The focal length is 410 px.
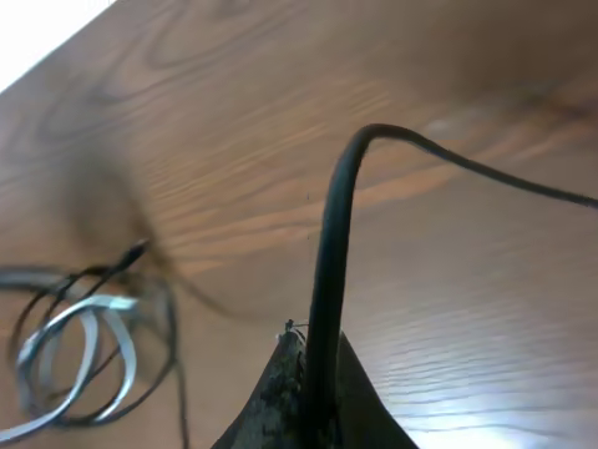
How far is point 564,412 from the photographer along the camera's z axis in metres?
0.254

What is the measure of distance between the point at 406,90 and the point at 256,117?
0.141 metres

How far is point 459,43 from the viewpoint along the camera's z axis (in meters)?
0.302

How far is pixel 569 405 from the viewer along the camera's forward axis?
25.4cm

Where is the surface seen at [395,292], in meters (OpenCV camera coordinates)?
(0.074, 0.052, 0.309)

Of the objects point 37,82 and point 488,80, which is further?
point 37,82

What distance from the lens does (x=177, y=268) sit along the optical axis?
411 millimetres

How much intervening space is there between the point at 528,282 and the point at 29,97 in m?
0.637

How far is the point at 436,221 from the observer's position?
0.299 m

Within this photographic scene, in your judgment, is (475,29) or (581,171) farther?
(475,29)

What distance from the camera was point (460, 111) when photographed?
0.975 feet

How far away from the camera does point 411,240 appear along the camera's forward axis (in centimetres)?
30.7

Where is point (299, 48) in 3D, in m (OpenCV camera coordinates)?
(0.001, -0.160, 0.365)

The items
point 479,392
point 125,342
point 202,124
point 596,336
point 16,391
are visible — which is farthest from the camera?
point 16,391

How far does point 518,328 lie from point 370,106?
199mm

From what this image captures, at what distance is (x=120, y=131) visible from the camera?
1.531 feet

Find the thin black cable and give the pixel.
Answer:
(329, 225)

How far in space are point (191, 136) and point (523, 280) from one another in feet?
1.072
